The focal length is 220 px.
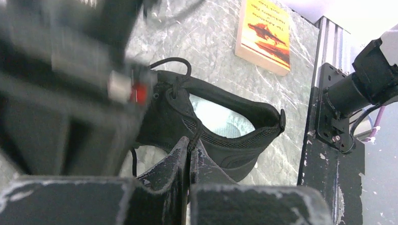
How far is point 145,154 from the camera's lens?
260 mm

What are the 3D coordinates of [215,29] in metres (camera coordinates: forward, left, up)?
(0.405, -0.031, 0.151)

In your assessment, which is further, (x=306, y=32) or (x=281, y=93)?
(x=306, y=32)

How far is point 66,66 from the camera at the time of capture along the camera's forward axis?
0.300 feet

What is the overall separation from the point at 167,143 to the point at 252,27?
0.304m

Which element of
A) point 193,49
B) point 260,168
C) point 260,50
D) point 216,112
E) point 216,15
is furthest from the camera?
point 216,15

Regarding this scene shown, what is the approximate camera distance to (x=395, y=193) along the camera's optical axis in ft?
1.241

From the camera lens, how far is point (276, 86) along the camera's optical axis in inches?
15.51

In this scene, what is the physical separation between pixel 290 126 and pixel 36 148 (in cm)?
34.8

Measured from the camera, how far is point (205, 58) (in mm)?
364

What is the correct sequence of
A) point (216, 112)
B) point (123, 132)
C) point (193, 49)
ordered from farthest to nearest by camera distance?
point (193, 49) > point (216, 112) > point (123, 132)

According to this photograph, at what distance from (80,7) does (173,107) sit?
0.362ft

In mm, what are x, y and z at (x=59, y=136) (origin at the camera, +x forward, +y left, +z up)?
(97, 62, -11)

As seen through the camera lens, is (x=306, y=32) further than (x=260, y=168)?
Yes

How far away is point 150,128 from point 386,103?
0.363m

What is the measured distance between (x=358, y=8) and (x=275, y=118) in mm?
539

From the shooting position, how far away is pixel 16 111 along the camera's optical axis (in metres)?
0.093

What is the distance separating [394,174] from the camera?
400 millimetres

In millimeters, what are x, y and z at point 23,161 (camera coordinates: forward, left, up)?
(101, 81, -23)

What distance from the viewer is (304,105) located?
1.313 feet

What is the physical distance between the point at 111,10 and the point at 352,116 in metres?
0.447

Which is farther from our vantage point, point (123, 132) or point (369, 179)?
point (369, 179)

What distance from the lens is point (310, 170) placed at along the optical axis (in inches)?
13.25
